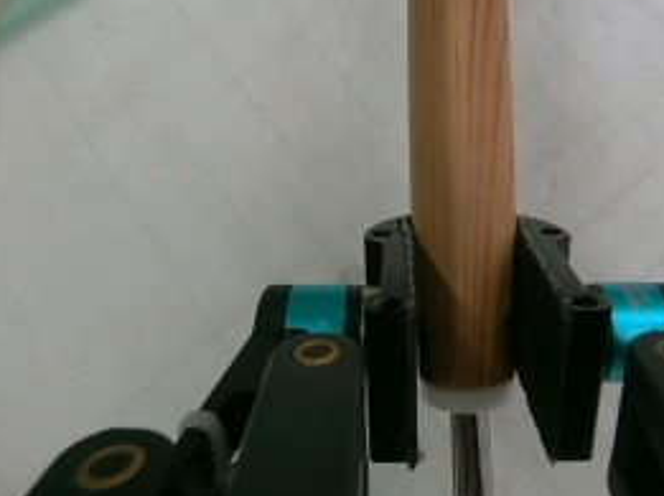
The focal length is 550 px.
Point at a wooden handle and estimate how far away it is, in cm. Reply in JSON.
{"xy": [459, 26], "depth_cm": 9.3}
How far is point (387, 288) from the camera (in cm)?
8.0
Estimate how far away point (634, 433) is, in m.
0.068
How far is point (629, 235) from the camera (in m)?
0.142
